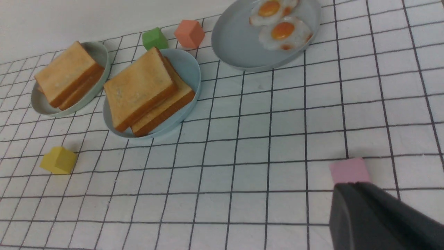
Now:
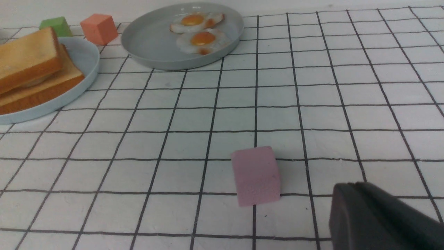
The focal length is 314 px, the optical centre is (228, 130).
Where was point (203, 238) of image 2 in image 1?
[315, 226]
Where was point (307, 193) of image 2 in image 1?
[394, 188]
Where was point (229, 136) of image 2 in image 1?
[322, 137]
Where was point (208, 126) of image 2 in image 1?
[302, 128]
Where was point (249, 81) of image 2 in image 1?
[333, 75]
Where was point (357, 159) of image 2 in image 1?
[438, 154]
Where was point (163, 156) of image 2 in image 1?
[271, 159]
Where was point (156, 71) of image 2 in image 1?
[247, 73]
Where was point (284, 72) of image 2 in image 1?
[366, 60]
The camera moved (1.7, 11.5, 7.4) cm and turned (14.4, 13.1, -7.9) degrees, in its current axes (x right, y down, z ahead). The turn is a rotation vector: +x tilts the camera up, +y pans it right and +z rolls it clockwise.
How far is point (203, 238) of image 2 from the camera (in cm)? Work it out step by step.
Match in image 1: (315, 226)
Lens distortion: small
Without the rotation = (315, 226) rotated by (-14.4, -13.1, 7.9) degrees = (226, 324)
Shift in y = 324 - 238 = 86 px
Pixels from centre = 324 - 130 = 194 px
Depth = (focal length · move down - pixels from centre · move ahead) / shift = (314 · 11.5 - 194 · 7.4) / 86 = (3611 - 1435.6) / 86 = 2175.4 / 86 = 25.3 cm
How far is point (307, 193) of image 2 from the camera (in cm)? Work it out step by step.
Match in image 1: (394, 188)
Lens distortion: small
Without the rotation = (394, 188) rotated by (-14.4, -13.1, 7.9) degrees = (306, 284)
Shift in y = 284 - 193 = 91 px
Pixels from centre = 284 - 130 = 154 px
Depth = (focal length · move down - pixels from centre · move ahead) / shift = (314 · 11.5 - 154 · 7.4) / 91 = (3611 - 1139.6) / 91 = 2471.4 / 91 = 27.2 cm
